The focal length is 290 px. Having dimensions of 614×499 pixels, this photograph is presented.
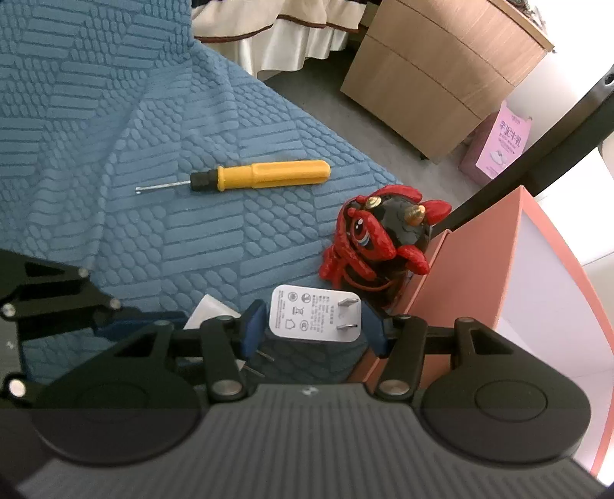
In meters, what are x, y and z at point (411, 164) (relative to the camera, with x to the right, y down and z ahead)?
(0.339, -0.272, 0.847)

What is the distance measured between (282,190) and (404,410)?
21.0 cm

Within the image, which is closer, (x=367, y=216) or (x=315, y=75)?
(x=367, y=216)

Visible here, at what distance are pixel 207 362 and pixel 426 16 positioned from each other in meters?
0.80

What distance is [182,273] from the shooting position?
19.8cm

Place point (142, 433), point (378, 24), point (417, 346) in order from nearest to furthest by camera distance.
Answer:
point (142, 433) → point (417, 346) → point (378, 24)

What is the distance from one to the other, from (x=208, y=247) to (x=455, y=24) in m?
0.73

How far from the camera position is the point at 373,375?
170mm

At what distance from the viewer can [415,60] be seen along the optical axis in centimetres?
60.6

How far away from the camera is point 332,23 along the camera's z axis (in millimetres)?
539

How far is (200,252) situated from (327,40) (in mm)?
700

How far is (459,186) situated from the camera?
870 mm

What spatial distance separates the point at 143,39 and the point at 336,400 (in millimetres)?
372

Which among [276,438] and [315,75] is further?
[315,75]

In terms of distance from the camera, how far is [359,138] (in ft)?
2.72

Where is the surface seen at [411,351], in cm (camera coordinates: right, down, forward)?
(2.9, 2.9, 7.2)

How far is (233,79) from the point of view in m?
0.28

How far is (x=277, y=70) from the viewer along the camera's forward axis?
57.7cm

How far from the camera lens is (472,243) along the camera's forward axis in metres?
0.18

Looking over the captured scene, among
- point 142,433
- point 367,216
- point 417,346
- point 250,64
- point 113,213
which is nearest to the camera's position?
point 142,433

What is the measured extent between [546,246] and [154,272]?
30.6cm

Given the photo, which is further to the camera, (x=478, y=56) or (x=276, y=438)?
(x=478, y=56)

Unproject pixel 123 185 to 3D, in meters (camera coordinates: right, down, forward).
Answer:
(-0.162, -0.054, 0.208)
